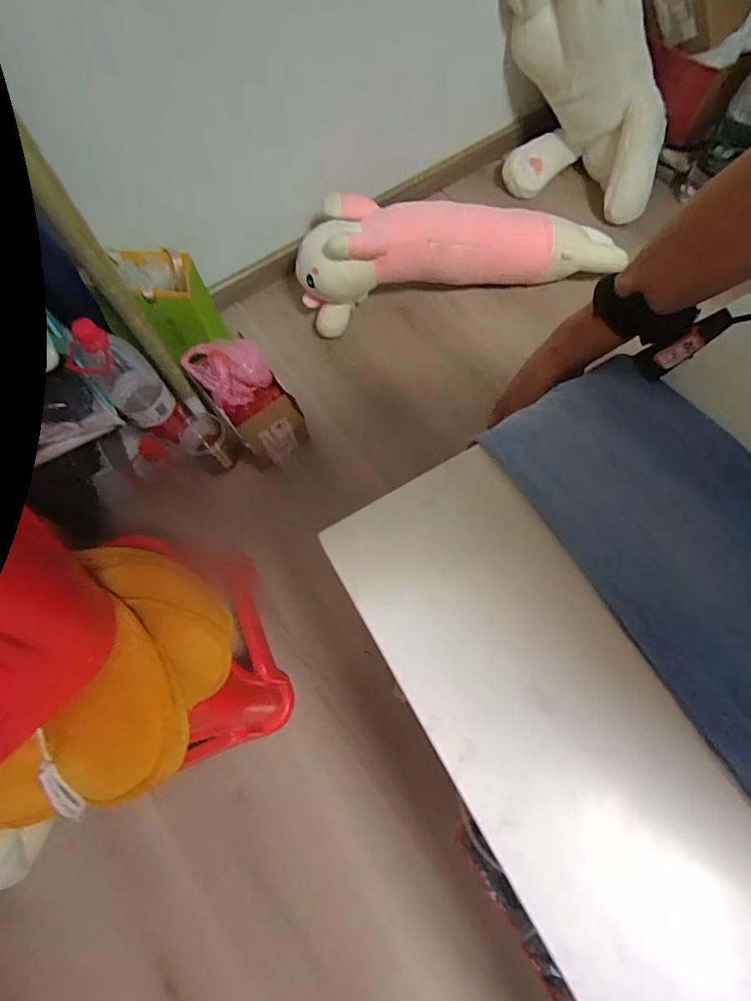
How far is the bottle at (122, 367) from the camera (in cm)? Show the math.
Opposite edges: (71, 325), (168, 421)
Actual size ≈ 21.8 cm
Size in pixels = √((168 - 71)² + (421 - 325)²) = 136 px
Focal length ≈ 470 px
Depth = focal length × actual size / size in pixels = 470 × 21.8 / 136 = 75.3 cm
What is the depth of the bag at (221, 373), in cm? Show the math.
Opposite edges: (198, 345), (251, 402)
Actual size ≈ 14.3 cm
Size in pixels = √((251 - 198)² + (402 - 345)²) = 78 px
Depth = focal length × actual size / size in pixels = 470 × 14.3 / 78 = 86.2 cm
